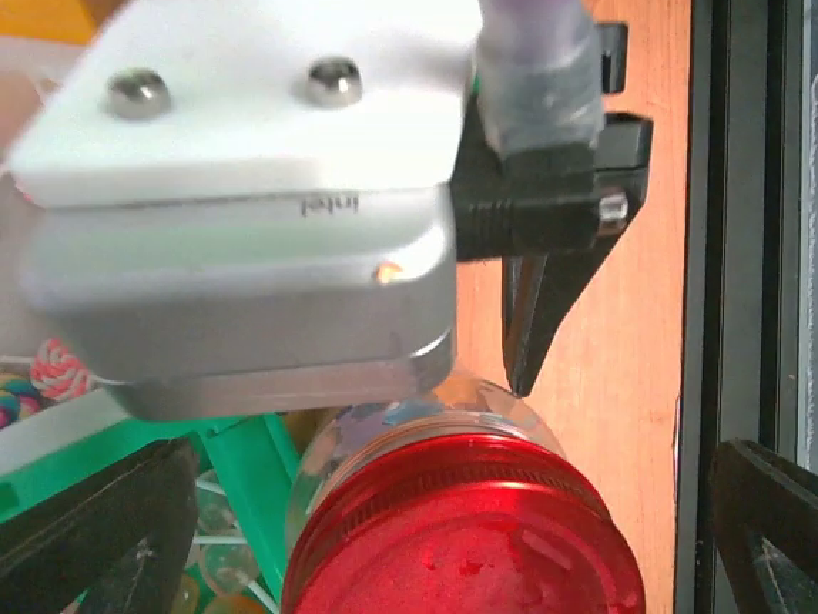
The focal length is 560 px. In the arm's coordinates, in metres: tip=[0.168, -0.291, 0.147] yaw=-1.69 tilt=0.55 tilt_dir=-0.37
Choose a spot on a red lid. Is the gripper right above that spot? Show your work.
Red lid: at (466, 522)
Going straight down, the gripper lands at: (454, 475)
Offset right in the picture ≈ 0.000 m
Offset up in the picture ≈ -0.004 m
Picture right, in the arm's axes = (cos(yaw), sin(yaw)) = (cos(-1.69), sin(-1.69)) = (-0.119, -0.993)
Picture up, in the arm's axes = (-sin(yaw), cos(yaw)) = (0.993, -0.119)
Move = offset right · picture right + offset up · picture up = 0.000 · (-0.119, -0.993) + (-0.004) · (0.993, -0.119) = (-0.004, 0.000) m
New position = tip + move = (0.168, -0.291) + (-0.004, 0.000) = (0.164, -0.291) m
Length of the move = √((-0.004)² + 0.000²) = 0.004 m
Lined up (within 0.02 m)? 0.004 < 0.02, so yes
